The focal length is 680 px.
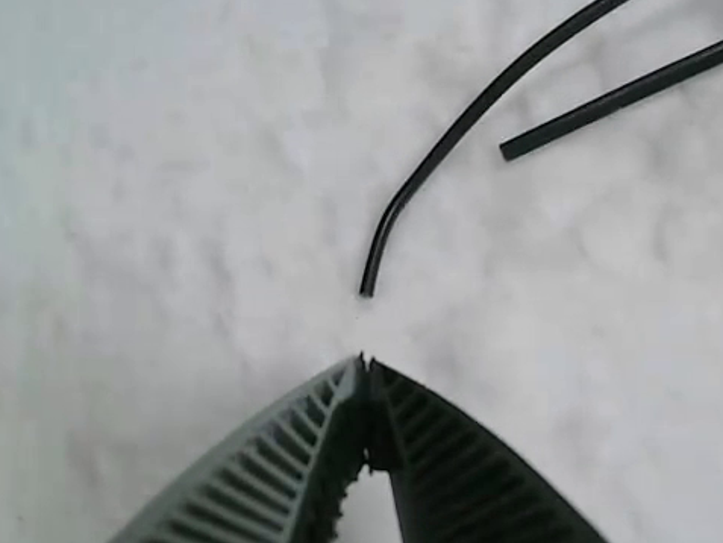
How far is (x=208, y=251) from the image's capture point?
0.607 feet

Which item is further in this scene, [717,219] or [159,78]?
[159,78]

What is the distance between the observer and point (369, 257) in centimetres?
16.8

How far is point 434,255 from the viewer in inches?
6.49

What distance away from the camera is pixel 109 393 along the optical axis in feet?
0.599

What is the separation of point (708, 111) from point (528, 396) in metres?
0.077

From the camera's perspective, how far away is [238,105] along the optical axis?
19.4cm

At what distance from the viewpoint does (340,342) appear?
16.7 centimetres

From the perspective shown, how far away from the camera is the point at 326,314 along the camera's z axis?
170 mm

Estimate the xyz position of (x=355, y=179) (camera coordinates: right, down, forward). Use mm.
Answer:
(-2, -24, 177)

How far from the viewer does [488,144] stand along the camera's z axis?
0.167 m

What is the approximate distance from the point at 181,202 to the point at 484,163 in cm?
8.4

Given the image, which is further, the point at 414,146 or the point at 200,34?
the point at 200,34

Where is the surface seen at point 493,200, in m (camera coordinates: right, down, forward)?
(0.032, -0.017, 0.163)

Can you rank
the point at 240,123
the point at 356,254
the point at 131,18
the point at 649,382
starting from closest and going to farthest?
the point at 649,382 → the point at 356,254 → the point at 240,123 → the point at 131,18

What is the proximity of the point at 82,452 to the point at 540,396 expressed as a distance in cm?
11.5

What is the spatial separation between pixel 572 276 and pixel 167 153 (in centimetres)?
11.7

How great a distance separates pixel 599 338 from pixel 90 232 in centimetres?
14.0

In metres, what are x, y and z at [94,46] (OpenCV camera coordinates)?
(-0.082, -0.070, 0.217)

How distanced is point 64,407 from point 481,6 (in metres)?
0.151

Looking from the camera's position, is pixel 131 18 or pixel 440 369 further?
pixel 131 18

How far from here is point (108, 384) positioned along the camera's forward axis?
183 millimetres

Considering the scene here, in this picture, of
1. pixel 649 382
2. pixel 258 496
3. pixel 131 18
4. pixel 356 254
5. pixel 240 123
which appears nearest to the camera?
pixel 258 496
